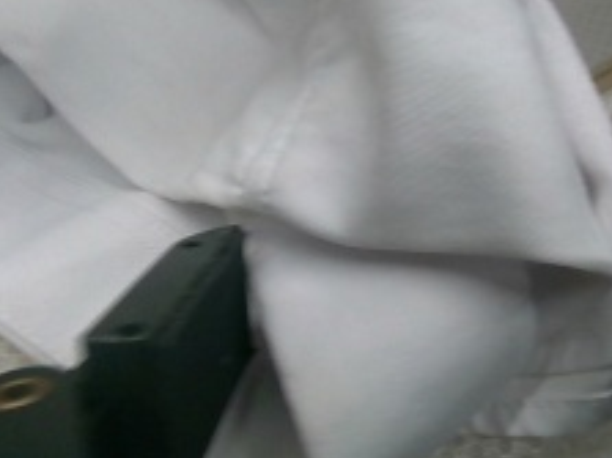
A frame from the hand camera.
Is pixel (448, 50) in front of pixel (234, 58), as seen from the camera?
=> Yep
What distance separates the garment at (407, 116) from the camera?
=> 0.079 m
Would you say pixel (580, 297) sits under 0.05 m away from the camera?
=> Nope
Could you estimate how far pixel (467, 220) is from the camera?
=> 0.078 m
What depth would a depth sensor at the camera report for pixel (459, 56)?
=> 0.077 m
What depth does the camera see pixel (599, 218) at?
=> 0.080 m
i need the depth for pixel (399, 248)
=> 0.083 m
